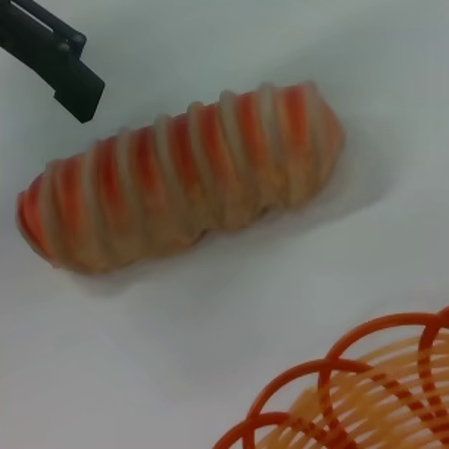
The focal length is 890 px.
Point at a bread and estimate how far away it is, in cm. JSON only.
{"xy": [184, 170], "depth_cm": 37.1}
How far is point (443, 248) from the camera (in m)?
0.337
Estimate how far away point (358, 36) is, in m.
0.451
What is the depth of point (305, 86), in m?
0.387
